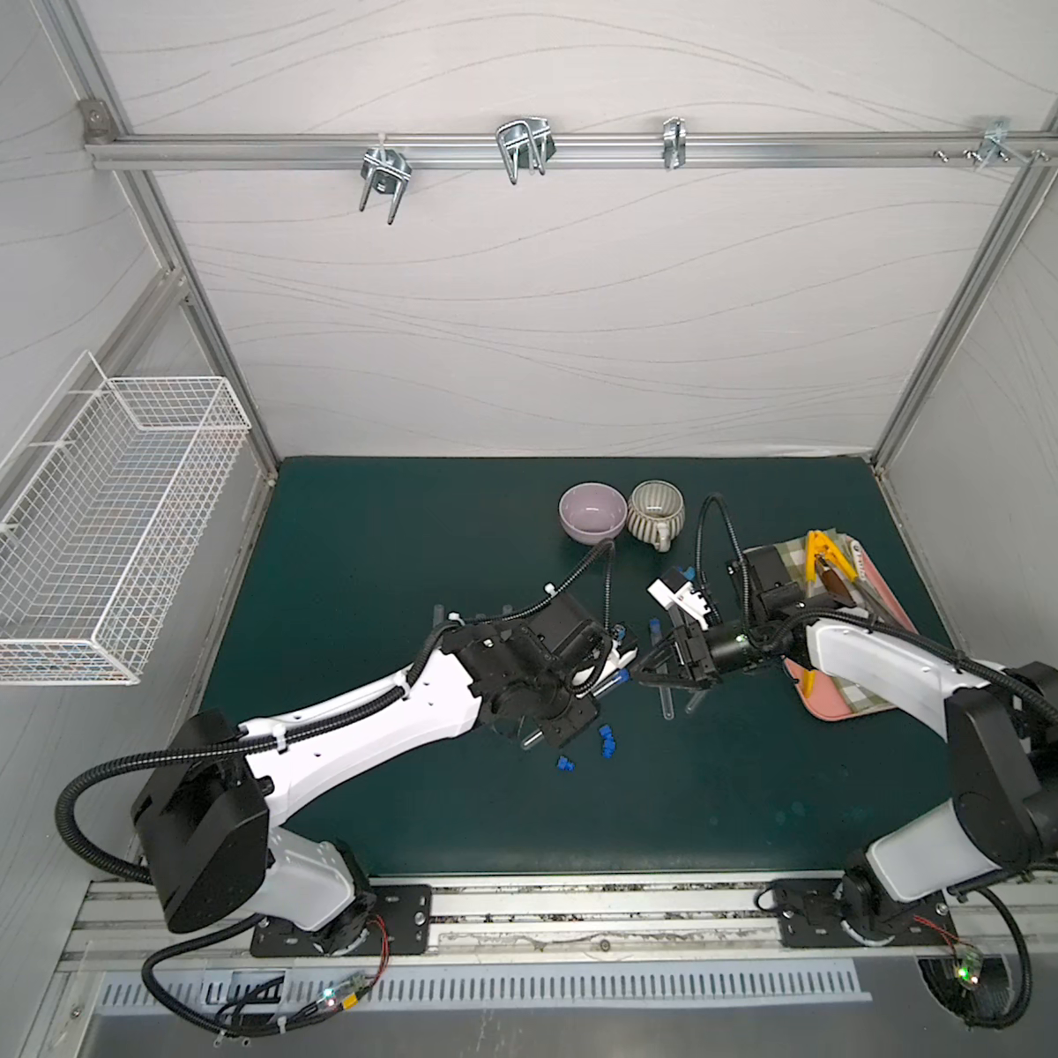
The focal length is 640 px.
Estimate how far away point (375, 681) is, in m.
0.515
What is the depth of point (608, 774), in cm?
86.3
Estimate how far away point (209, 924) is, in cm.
44.0
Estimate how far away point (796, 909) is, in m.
0.751
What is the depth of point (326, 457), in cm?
126.4
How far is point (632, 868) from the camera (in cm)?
78.7
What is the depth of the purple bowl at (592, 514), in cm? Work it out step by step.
Endpoints: (557, 514), (626, 514)
Actual size: about 11.7 cm
Size in the image = 626 - 557 = 69 px
Distance from the camera = focal length * actual size / size in the image = 640 * 11.7 / 69 = 108.5 cm
